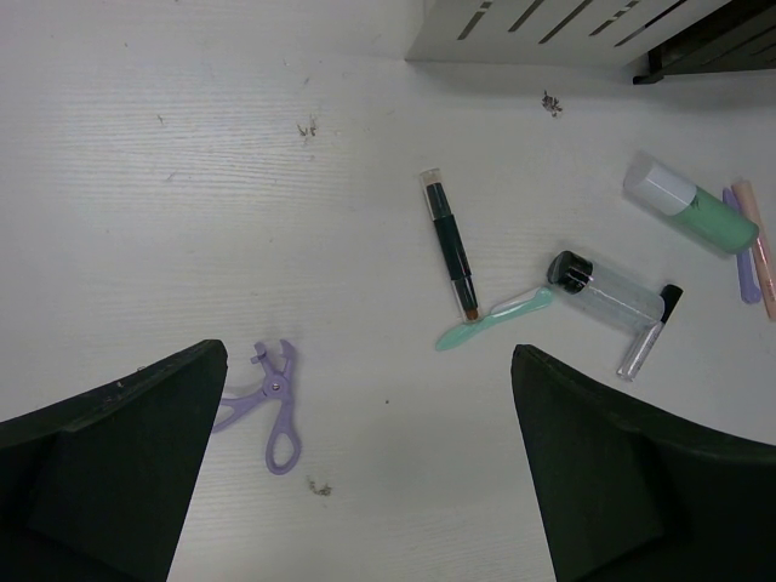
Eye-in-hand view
- Lateral offset direction of the black cap @ <570, 272> relative to the TCP: left or right? Tell me briefly.
- Relative to my fingers, the black cap @ <570, 272> is on my right.
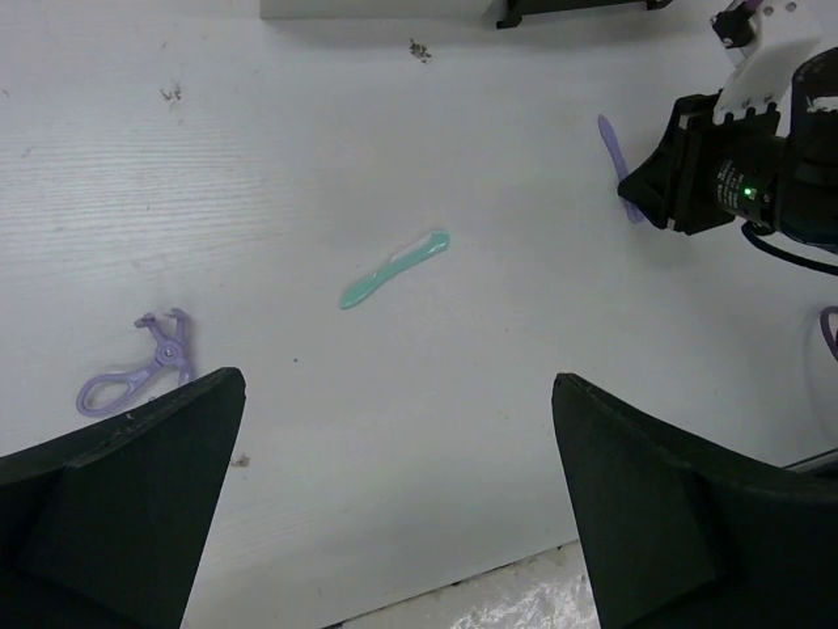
- Lateral offset direction of the thin purple stick @ <609, 136> relative to the TCP: left or right? Tell me briefly.
- Relative to my fingers, the thin purple stick @ <609, 136> is on my right.
